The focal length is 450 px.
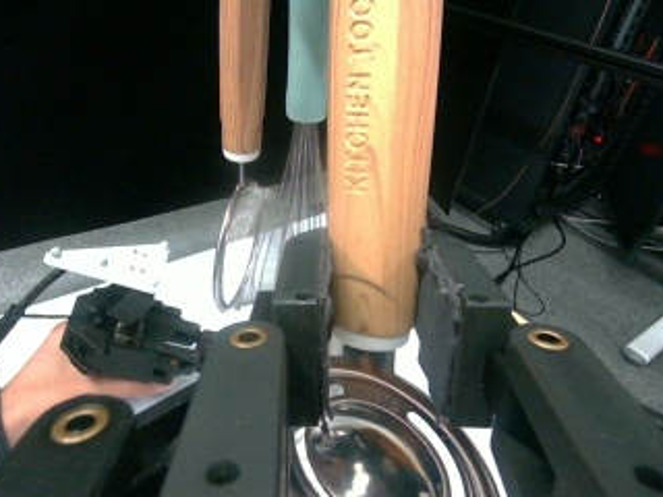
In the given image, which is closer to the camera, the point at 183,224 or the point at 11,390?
the point at 11,390

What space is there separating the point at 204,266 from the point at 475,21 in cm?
104.0

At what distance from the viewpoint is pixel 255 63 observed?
173 millimetres

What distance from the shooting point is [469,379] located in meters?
0.078

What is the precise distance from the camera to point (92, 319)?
0.318 metres

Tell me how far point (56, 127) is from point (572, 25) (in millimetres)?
1460

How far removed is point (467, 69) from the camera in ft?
4.354

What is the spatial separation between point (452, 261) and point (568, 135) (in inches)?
71.10

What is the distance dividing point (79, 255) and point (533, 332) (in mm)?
290

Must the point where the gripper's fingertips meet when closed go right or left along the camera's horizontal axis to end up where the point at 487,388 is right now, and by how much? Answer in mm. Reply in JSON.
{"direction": "right", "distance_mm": 19}

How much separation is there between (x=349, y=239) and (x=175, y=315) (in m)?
0.311

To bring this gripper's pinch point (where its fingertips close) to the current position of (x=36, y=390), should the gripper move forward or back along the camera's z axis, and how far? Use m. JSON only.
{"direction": "forward", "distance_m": 0.216}

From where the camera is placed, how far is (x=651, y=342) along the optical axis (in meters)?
1.357

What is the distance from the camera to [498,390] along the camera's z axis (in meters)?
0.073

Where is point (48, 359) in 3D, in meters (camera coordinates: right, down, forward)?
(-0.216, 0.085, 0.339)

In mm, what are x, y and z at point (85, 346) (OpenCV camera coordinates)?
(-173, 69, 314)

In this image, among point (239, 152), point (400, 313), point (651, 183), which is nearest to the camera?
point (400, 313)

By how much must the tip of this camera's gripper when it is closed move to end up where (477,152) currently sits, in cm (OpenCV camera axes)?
(52.5, -35.8, 153.3)

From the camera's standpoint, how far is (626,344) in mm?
1346

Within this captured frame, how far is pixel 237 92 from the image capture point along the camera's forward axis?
0.177 m

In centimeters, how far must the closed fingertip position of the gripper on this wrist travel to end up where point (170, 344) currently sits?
27.7

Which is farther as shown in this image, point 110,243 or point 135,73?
point 110,243

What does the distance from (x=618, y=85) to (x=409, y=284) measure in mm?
2073

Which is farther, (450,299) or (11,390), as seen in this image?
(11,390)

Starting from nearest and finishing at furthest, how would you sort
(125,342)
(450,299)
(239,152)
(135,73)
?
(450,299) → (239,152) → (125,342) → (135,73)

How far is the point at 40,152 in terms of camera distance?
1213 mm

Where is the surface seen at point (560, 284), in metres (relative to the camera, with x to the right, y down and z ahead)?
(0.804, 0.127, 1.584)
